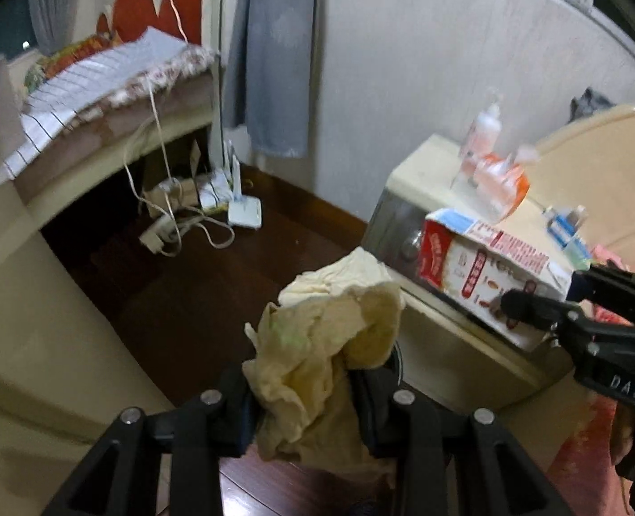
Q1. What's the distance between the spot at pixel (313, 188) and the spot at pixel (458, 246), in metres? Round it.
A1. 0.81 metres.

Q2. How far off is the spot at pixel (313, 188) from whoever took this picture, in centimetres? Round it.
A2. 93 centimetres.

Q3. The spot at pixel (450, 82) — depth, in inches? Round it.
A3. 19 inches.

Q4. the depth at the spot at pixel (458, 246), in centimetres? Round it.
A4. 16 centimetres.

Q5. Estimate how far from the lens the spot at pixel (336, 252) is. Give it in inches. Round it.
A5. 35 inches.

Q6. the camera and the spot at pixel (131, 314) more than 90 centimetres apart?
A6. No.

